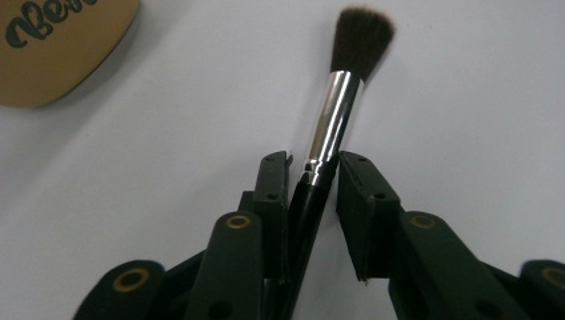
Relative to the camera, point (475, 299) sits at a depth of five centimetres.
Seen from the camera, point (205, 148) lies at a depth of eleven centimetres.
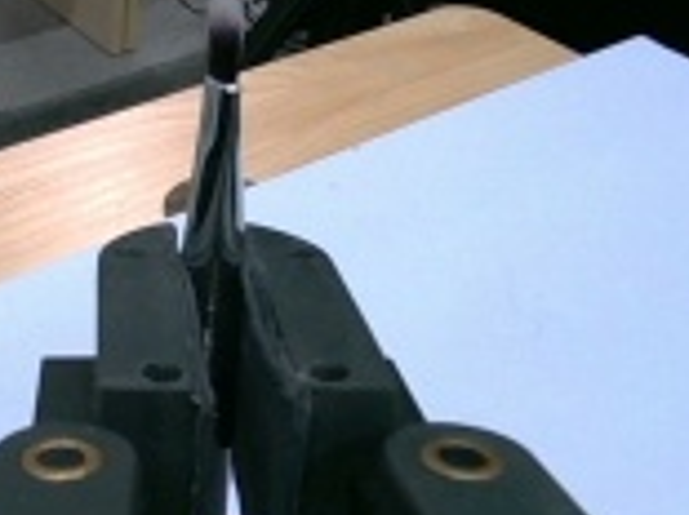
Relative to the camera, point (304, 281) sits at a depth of ten centimetres.
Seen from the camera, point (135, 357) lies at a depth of eight centimetres.
